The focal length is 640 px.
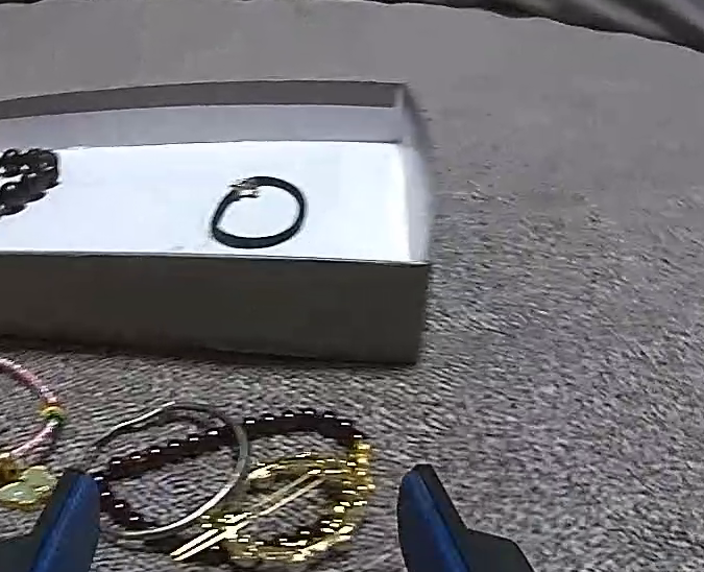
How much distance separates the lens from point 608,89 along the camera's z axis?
47.6 centimetres

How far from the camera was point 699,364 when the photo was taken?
204 millimetres

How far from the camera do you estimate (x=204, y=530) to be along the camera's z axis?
144mm

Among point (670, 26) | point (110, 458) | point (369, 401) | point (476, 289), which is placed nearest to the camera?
point (110, 458)

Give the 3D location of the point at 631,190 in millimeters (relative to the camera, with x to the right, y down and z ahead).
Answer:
(151, -52, 321)

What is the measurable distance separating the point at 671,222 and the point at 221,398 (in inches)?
9.25

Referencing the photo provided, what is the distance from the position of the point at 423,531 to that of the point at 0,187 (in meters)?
0.315

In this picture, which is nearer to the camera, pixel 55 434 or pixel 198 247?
pixel 55 434

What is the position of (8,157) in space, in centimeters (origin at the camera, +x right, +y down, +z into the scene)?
(-19.4, -7.7, 32.7)

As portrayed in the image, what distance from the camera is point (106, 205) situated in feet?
0.963

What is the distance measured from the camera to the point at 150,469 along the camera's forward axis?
162 mm

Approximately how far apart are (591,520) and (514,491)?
23mm

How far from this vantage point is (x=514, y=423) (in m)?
0.181

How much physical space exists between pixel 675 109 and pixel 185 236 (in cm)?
40.0

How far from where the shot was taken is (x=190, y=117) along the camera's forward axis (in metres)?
0.349

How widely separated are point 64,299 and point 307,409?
85mm

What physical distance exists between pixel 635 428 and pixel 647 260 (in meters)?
0.109

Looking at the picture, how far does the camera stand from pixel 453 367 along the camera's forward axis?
201mm

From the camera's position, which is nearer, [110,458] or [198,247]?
[110,458]

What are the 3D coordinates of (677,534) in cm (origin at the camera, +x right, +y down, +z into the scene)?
(8.9, 6.3, 14.6)

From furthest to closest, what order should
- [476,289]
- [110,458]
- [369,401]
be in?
[476,289]
[369,401]
[110,458]

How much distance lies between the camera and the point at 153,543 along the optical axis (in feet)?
0.462

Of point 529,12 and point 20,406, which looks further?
point 529,12
